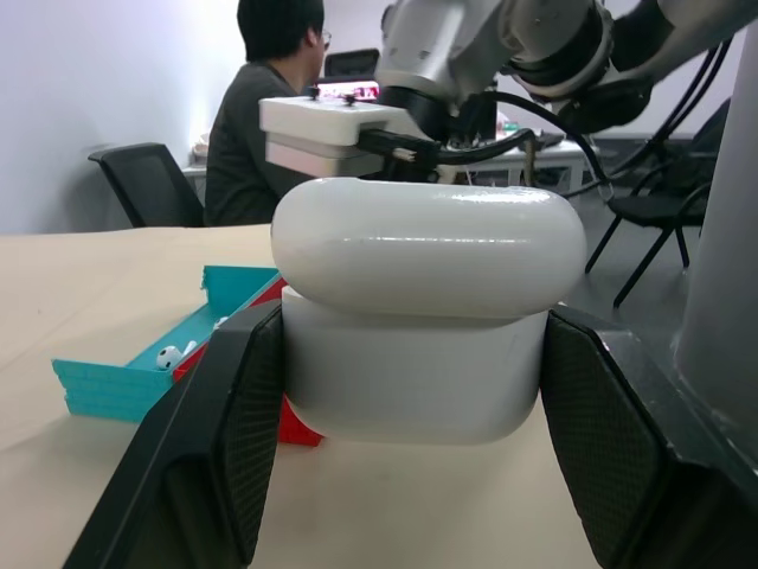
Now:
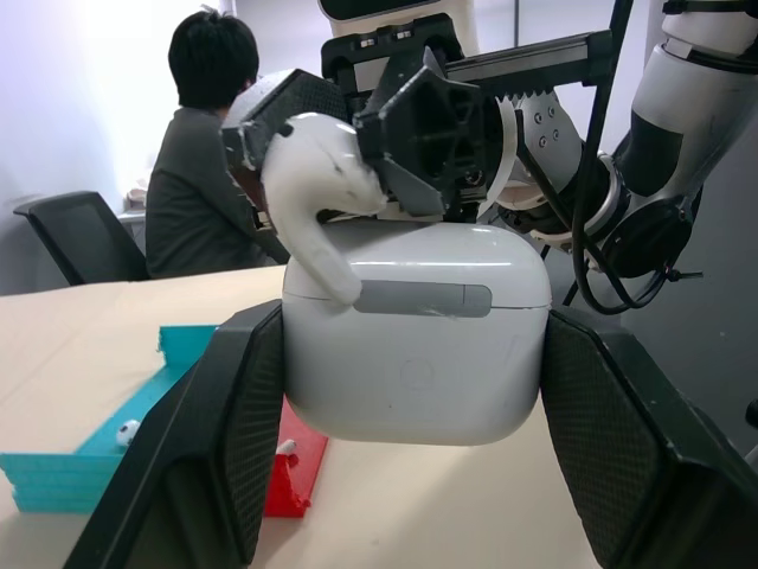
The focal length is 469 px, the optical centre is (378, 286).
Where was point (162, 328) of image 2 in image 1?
[206, 268]
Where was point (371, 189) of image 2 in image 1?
moved
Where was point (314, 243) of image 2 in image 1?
moved
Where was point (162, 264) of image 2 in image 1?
[218, 216]
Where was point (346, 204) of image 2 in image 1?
moved
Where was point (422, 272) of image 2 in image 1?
moved
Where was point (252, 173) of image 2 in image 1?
moved
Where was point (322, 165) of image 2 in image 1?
moved
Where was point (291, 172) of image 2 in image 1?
moved
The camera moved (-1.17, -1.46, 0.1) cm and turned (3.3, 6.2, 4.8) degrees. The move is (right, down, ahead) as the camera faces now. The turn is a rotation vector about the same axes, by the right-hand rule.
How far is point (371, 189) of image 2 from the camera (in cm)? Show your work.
Match in image 1: it moved, so can't triangulate
Estimated depth ≈ 7.5 cm
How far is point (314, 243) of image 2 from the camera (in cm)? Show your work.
Match in image 1: it moved, so can't triangulate
Estimated depth ≈ 7.8 cm
